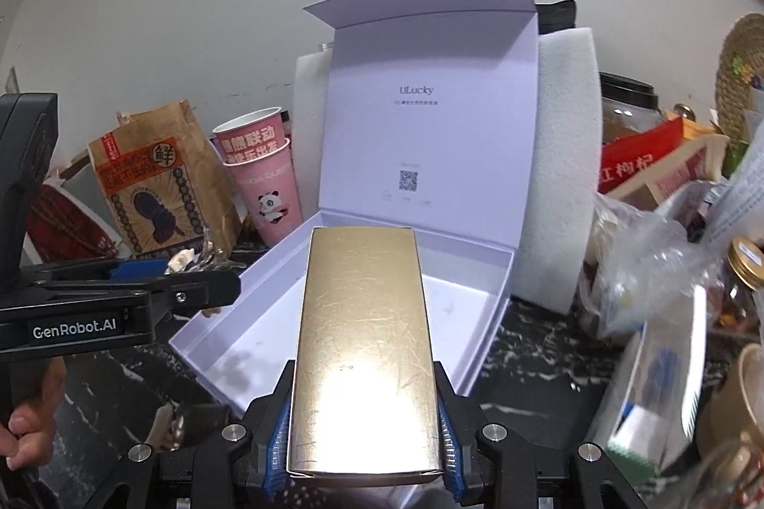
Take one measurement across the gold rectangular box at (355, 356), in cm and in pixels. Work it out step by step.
Physical size ~ 4.2 cm
Opposite edges: (297, 356), (431, 356)
Size in the image = 431 - 297 = 134 px
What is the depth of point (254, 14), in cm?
44.1
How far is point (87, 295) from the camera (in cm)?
8.6
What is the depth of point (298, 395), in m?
0.090
